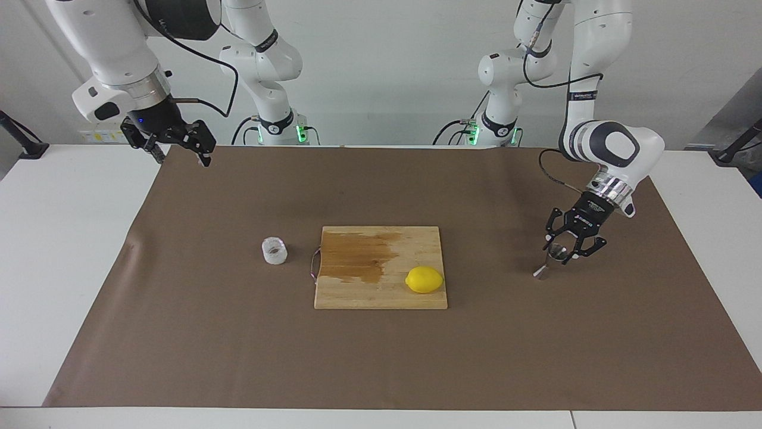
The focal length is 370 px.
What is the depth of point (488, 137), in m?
1.353
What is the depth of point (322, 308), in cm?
90.3
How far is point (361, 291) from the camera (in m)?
0.918
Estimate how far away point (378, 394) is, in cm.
79.5
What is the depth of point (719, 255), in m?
1.020
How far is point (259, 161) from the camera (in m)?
1.206
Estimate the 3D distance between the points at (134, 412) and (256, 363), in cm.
25.8
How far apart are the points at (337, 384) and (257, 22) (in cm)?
95.2
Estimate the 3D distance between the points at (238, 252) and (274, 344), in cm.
28.3
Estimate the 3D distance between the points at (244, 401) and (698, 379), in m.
1.010
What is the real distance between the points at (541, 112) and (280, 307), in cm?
168.5
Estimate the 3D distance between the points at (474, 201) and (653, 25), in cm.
124.4
